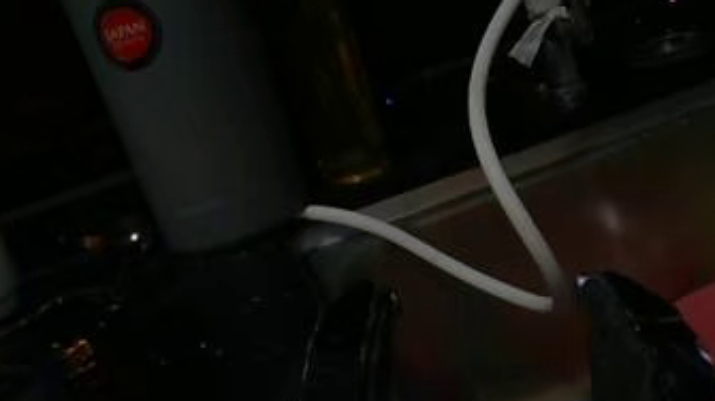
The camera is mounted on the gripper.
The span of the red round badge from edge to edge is 4.1 cm.
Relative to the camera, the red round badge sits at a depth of 57.5 cm.
